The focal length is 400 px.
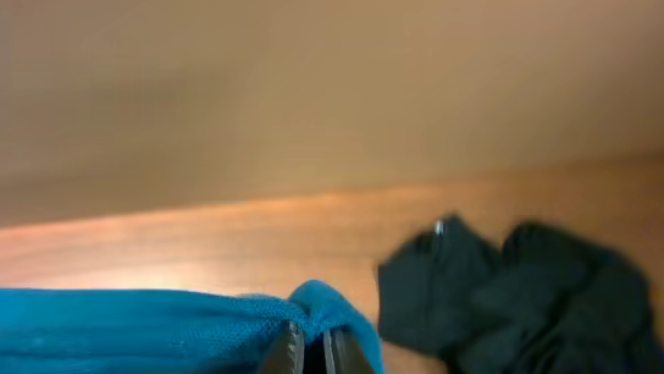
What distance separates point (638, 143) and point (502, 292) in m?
0.289

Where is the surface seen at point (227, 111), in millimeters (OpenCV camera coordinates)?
(-116, -84, 437)

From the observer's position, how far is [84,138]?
0.469 meters

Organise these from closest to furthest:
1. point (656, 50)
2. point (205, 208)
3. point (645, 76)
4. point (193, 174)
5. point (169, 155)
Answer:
point (656, 50), point (645, 76), point (169, 155), point (193, 174), point (205, 208)

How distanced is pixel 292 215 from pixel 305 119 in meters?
0.187

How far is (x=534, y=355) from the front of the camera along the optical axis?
1.310ft

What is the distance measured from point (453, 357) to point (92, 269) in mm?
541

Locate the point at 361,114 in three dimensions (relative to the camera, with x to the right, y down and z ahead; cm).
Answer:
(3.4, -8.2, 45.1)

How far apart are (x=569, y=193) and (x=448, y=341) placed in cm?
27.3

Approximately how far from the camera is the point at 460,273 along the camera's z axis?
48.3 cm

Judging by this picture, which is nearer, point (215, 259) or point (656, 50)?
point (656, 50)

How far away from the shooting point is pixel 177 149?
0.496m

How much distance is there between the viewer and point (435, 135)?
1.613ft

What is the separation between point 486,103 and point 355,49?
0.170 m

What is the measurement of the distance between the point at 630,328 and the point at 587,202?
0.569ft

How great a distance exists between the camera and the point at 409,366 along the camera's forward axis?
468mm

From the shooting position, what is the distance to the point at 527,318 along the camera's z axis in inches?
16.10

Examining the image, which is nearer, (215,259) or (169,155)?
(169,155)

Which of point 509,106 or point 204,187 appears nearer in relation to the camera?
point 509,106

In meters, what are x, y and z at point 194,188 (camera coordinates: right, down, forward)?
(-0.205, 0.003, 0.584)

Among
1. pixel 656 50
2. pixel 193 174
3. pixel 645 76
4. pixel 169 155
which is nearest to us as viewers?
pixel 656 50

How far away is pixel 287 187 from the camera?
0.591m

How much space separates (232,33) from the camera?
34.7cm
